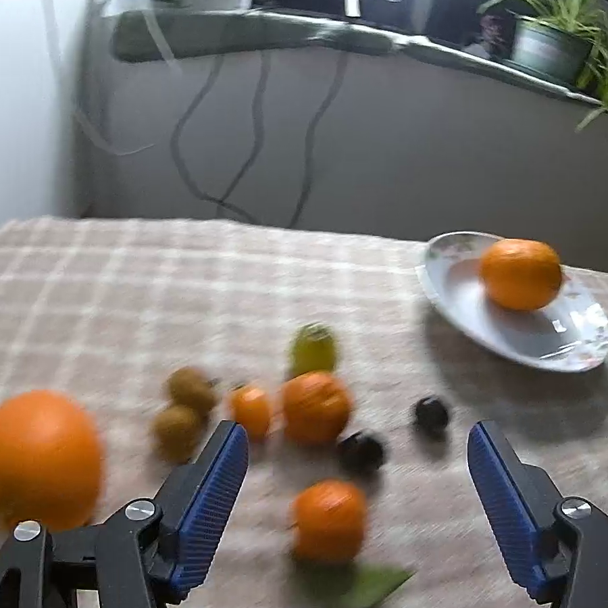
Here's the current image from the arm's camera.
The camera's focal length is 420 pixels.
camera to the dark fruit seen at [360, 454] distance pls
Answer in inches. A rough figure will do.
8 in
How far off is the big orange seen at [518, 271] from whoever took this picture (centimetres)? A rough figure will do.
31 cm
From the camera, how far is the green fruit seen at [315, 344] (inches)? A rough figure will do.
10 in
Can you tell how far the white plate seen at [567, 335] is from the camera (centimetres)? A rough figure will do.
33 cm
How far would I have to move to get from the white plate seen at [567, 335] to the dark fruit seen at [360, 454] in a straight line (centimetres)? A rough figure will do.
23 cm
